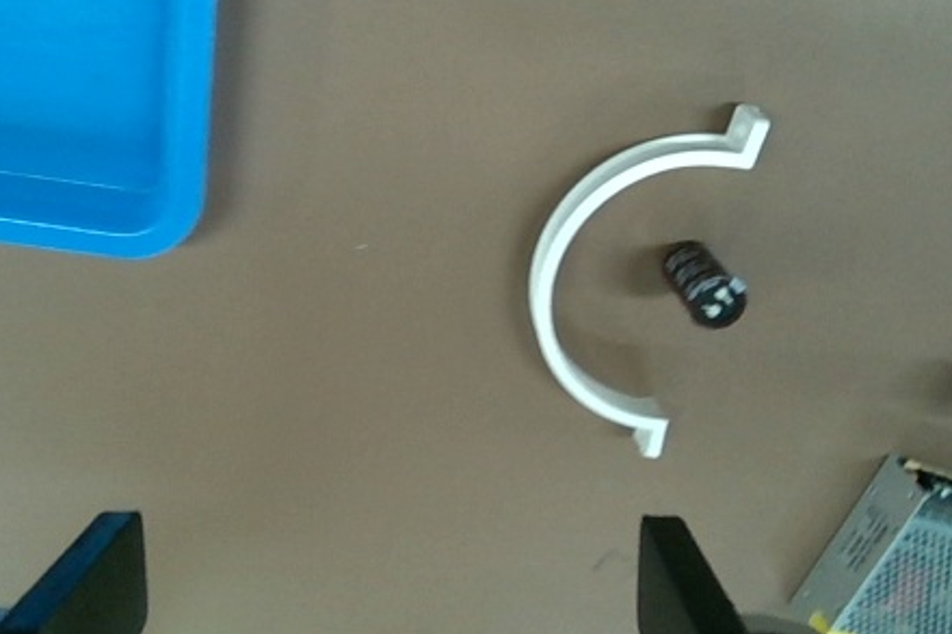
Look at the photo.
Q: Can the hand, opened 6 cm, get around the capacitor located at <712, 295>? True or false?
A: True.
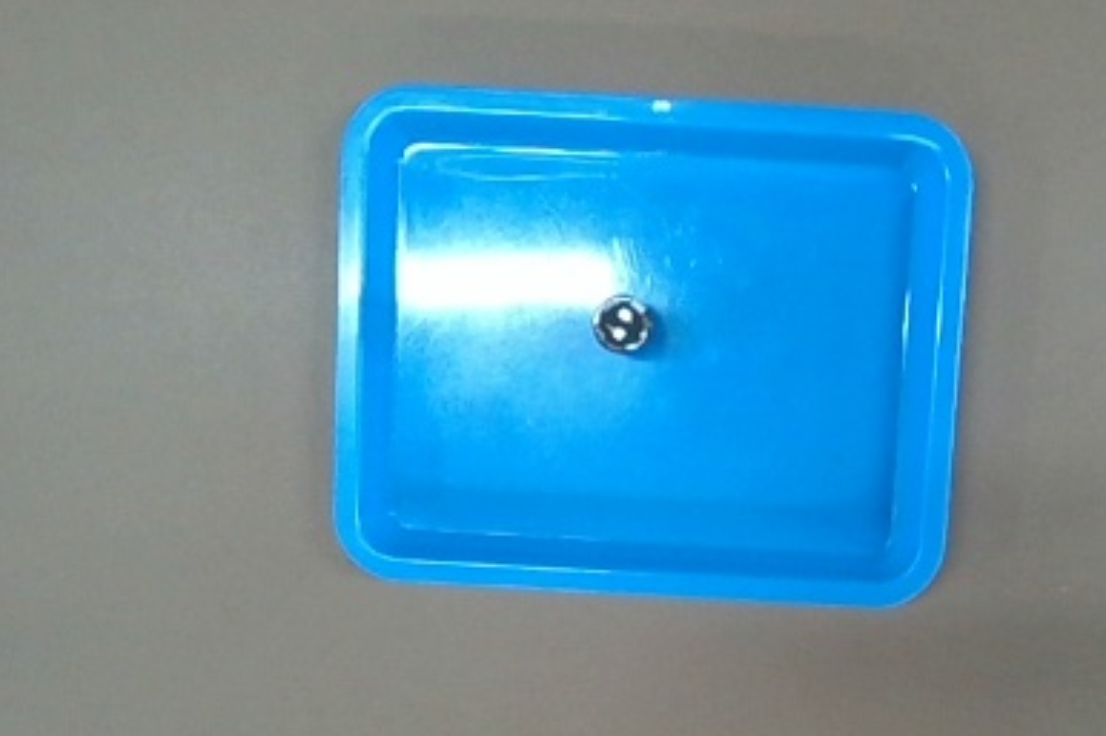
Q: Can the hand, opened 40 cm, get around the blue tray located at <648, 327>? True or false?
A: True.
